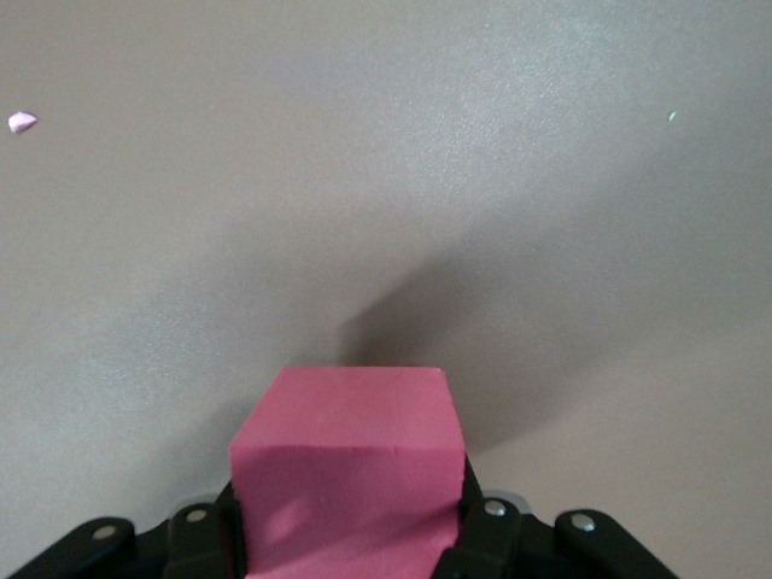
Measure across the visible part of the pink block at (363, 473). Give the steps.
True size ≈ 5.7 cm
Opposite edges: (232, 473), (462, 473)
Apparent size = 462 - 232 = 230 px
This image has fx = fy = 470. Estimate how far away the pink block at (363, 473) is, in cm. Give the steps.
Distance from the camera = focal length × true size / apparent size = 470 × 5.7 / 230 = 11.6 cm
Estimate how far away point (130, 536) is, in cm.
10.5
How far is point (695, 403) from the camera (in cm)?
19.8
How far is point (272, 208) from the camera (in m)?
0.192
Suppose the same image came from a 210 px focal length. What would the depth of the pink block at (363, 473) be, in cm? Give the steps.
Distance from the camera = focal length × true size / apparent size = 210 × 5.7 / 230 = 5.2 cm
